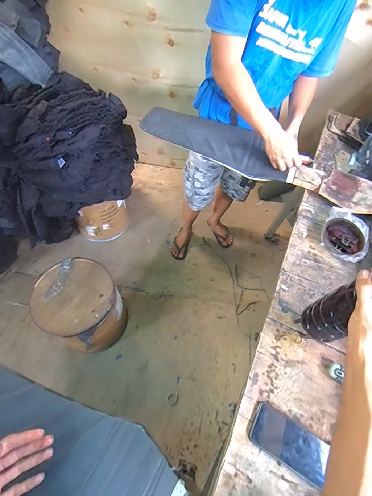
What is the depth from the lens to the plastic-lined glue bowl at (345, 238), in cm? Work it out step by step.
Edges: (323, 226), (369, 246)
Physical span across the view: about 15.6 cm
Apparent span = sqrt((369 - 323)^2 + (246 - 226)^2) = 50 px
Focal length: about 250 px
Depth = focal length * physical span / apparent span = 250 * 15.6 / 50 = 78.0 cm
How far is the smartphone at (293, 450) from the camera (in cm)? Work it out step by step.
Edges: (253, 419), (325, 469)
Physical span across the view: about 18.0 cm
Apparent span = sqrt((325 - 253)^2 + (469 - 419)^2) = 88 px
Depth = focal length * physical span / apparent span = 250 * 18.0 / 88 = 51.1 cm
